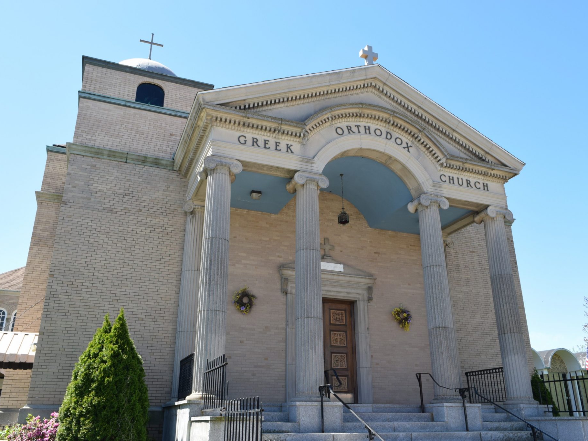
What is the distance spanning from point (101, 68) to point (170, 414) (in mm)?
9777

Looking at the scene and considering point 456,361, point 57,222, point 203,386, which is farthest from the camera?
point 57,222

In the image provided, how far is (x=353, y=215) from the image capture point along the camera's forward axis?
14.7 metres

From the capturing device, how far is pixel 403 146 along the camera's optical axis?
12377 mm

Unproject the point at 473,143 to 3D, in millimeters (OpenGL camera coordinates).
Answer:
(4625, 1987, -13151)

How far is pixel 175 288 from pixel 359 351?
16.3 ft

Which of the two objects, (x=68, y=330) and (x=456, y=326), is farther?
(x=456, y=326)

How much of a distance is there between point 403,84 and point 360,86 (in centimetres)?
112

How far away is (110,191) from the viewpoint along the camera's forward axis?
12228mm

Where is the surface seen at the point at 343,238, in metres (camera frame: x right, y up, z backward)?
(1.39, -0.51, -14.25)

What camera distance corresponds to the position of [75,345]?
10764mm

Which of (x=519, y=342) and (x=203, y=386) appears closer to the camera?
(x=203, y=386)

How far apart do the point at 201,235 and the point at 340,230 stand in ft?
13.4

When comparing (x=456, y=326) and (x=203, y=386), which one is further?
(x=456, y=326)

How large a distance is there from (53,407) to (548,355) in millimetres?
16979

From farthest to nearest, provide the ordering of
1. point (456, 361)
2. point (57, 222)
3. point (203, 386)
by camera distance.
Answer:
point (57, 222) → point (456, 361) → point (203, 386)

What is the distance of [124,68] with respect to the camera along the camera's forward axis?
14.7 m

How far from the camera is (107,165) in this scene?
491 inches

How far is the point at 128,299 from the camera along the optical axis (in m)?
11.5

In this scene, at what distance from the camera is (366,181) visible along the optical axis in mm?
13493

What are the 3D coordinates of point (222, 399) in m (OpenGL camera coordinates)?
(-1.06, -2.64, -7.48)

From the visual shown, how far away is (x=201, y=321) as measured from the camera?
9176 mm

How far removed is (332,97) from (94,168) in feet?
19.9
